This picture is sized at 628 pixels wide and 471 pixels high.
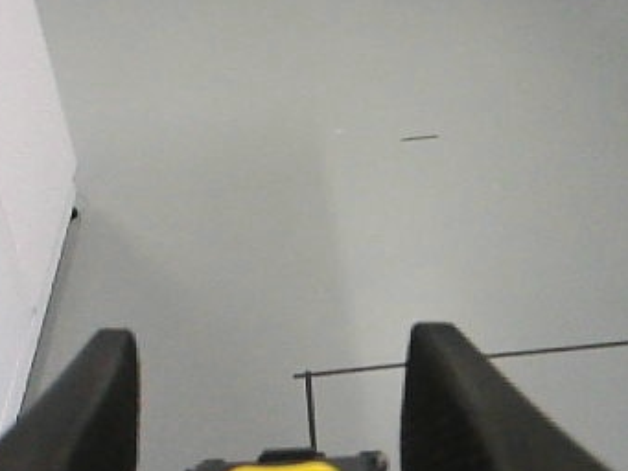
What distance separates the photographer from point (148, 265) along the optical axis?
179.4 cm

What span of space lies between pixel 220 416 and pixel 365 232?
54.8 centimetres

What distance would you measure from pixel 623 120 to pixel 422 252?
674 mm

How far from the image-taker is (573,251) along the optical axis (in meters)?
1.736

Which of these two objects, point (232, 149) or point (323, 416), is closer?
point (323, 416)

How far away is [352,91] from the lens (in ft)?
7.677

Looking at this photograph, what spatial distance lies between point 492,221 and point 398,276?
0.250 metres

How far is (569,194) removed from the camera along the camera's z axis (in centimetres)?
188.8

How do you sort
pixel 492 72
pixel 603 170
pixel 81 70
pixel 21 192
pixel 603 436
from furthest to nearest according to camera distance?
pixel 81 70 > pixel 492 72 > pixel 603 170 > pixel 21 192 > pixel 603 436

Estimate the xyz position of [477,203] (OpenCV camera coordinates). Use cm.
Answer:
(33.7, -6.7, 189.2)

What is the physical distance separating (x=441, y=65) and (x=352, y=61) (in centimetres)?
24.1

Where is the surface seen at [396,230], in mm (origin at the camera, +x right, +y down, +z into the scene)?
(166, -10, 1841)

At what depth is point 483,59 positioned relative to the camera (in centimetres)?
243.4

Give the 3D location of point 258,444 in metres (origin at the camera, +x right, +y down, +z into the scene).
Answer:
(-0.085, 0.316, 1.411)

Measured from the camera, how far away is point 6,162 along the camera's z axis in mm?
1458

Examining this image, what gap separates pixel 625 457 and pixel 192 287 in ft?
2.621

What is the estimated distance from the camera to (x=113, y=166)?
82.95 inches

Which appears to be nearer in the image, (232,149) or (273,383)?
(273,383)

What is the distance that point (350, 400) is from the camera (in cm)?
148.1

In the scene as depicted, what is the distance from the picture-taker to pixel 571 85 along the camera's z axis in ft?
7.468

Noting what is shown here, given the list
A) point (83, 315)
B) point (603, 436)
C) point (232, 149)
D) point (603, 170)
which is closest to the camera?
point (603, 436)

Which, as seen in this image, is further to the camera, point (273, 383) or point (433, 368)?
point (273, 383)
